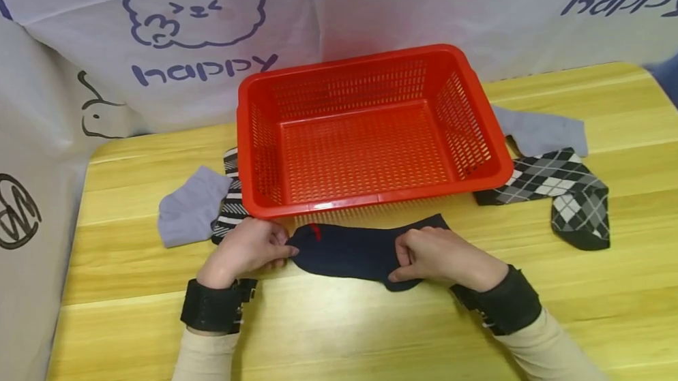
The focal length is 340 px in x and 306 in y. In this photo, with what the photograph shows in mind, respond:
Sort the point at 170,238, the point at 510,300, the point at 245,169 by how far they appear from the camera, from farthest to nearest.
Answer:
the point at 170,238 > the point at 245,169 > the point at 510,300

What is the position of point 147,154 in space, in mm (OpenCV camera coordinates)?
(-359, -75, 618)

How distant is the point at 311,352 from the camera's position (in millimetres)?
464

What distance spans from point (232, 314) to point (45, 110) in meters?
0.422

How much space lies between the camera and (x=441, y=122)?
57.4 centimetres

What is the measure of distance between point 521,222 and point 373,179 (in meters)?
0.226

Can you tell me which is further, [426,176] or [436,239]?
[426,176]

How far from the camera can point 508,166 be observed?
0.445m

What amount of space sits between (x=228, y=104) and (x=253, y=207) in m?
0.262

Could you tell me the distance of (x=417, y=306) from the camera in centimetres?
48.1

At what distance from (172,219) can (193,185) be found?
72 mm

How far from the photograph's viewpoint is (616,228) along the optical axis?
1.669ft

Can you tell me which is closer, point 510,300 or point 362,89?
point 510,300

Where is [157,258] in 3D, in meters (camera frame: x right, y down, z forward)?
(-0.286, 0.119, 0.525)

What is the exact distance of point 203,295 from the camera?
369 mm

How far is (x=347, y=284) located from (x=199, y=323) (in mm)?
208

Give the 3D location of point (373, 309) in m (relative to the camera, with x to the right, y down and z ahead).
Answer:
(0.047, 0.182, 0.482)

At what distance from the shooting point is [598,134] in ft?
1.859

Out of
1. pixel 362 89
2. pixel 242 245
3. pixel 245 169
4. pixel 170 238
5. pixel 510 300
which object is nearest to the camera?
pixel 510 300

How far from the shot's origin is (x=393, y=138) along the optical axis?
0.596 meters

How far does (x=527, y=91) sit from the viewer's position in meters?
0.621

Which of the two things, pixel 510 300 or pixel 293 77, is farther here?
pixel 293 77

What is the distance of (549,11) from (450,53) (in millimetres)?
134
